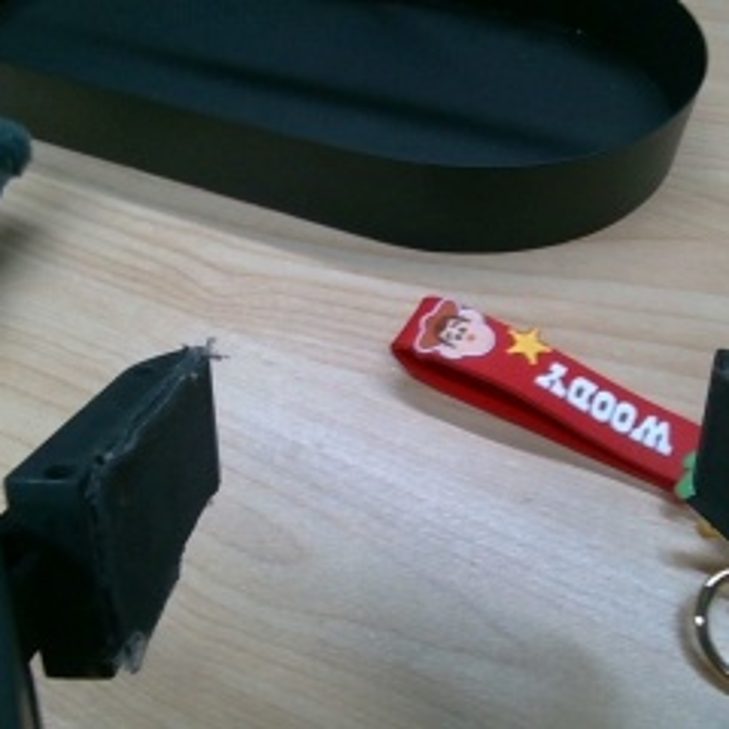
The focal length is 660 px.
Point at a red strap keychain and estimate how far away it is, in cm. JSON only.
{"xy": [487, 359], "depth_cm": 15.0}
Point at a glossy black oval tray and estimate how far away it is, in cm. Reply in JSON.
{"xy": [438, 126], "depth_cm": 23.1}
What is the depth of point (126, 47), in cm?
26.6
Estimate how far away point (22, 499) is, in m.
0.063
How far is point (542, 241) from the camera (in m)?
0.192
